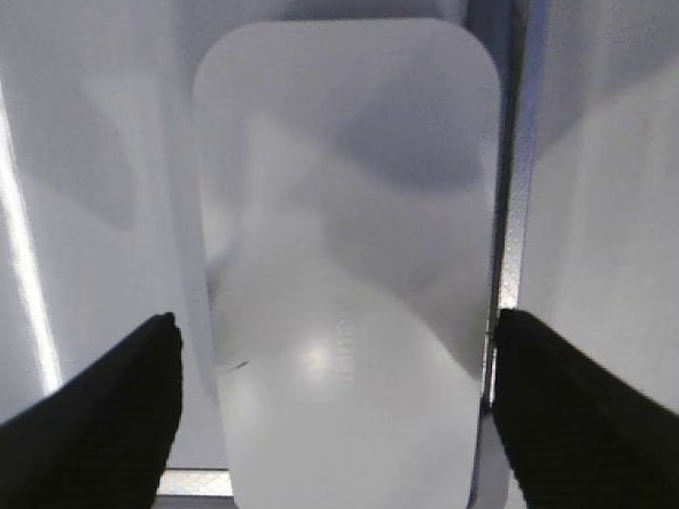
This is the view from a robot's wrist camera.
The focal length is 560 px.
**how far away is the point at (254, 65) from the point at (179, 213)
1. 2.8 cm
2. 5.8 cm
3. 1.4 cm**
2.

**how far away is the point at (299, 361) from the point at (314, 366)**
0.4 cm

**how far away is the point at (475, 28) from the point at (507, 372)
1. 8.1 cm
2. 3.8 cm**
1.

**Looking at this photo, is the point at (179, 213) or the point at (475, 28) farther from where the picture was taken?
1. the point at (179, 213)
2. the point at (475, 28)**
1.

